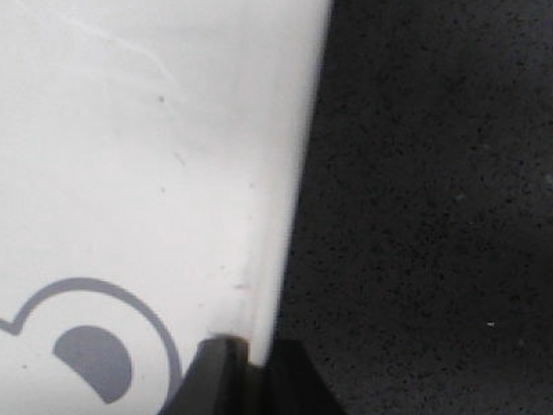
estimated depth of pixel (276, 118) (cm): 12.4
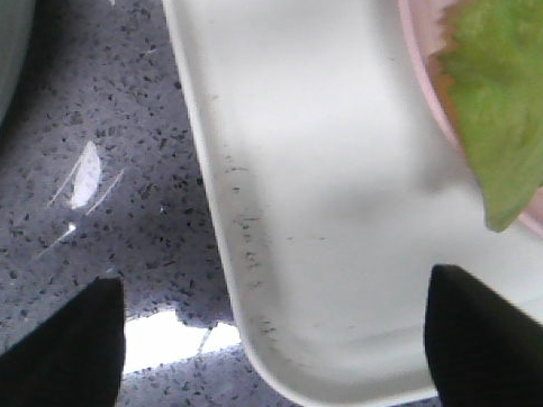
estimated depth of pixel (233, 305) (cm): 18.0
